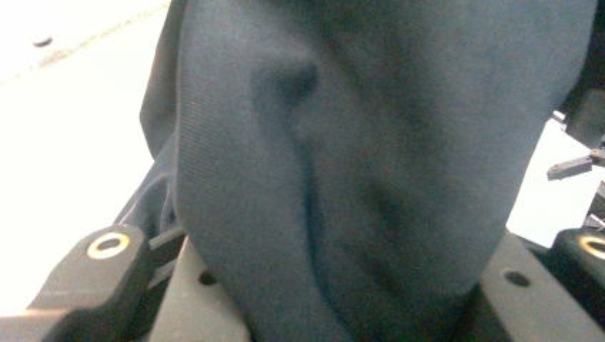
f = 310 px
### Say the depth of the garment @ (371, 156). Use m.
0.062m

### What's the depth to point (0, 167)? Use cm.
31.9cm

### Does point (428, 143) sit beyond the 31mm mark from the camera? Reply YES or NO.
YES

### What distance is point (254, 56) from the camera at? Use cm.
6.1cm

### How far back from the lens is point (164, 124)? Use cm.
17.3cm

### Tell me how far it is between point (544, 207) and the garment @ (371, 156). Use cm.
47.2cm

